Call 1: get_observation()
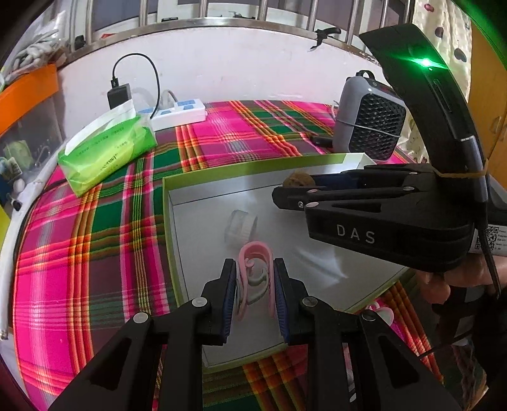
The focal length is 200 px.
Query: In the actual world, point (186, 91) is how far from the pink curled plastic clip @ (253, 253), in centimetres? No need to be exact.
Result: 43
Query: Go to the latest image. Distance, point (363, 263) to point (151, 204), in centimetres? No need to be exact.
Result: 21
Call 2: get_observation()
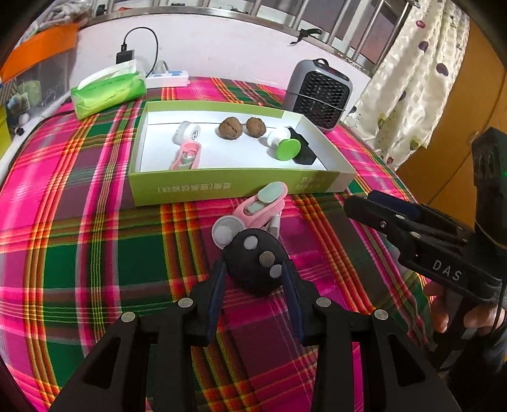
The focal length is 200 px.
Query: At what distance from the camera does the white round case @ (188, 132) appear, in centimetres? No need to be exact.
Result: 18
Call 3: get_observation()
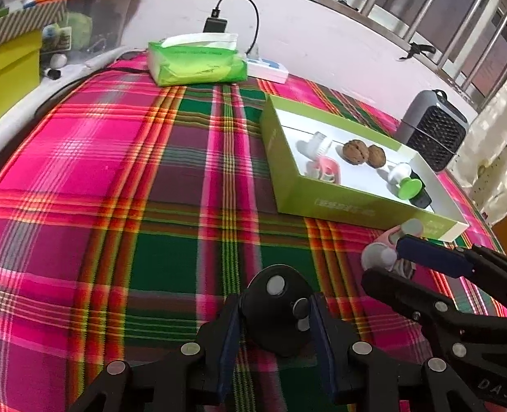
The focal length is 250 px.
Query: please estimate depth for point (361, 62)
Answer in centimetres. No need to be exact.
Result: 52
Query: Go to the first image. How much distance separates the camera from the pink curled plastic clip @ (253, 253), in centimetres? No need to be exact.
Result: 12
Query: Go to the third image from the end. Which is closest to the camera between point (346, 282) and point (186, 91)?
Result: point (346, 282)
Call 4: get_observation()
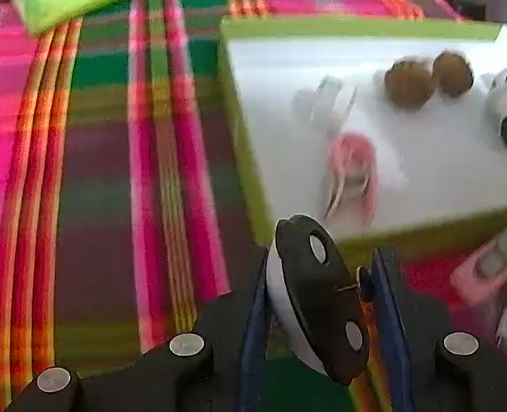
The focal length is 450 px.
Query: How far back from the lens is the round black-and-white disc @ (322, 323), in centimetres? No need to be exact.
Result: 11
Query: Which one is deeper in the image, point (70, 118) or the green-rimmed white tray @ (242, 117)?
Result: point (70, 118)
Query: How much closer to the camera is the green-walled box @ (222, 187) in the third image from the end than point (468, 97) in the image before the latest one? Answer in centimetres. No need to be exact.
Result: 38
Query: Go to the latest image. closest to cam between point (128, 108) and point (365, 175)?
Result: point (365, 175)
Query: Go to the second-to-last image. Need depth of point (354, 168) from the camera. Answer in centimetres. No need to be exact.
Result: 27
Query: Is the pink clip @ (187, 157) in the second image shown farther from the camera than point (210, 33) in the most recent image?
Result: no
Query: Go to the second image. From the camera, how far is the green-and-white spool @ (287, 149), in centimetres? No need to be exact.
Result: 22
